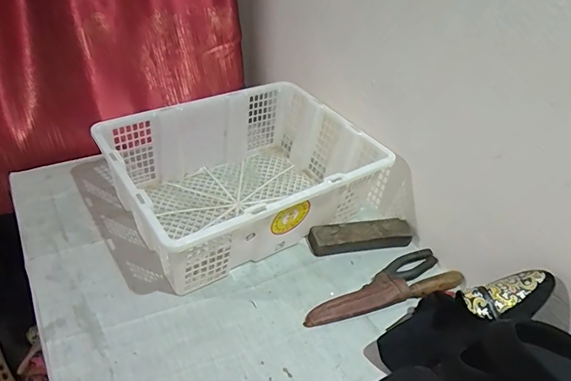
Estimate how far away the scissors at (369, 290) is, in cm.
76.2
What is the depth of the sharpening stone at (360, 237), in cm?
84.7
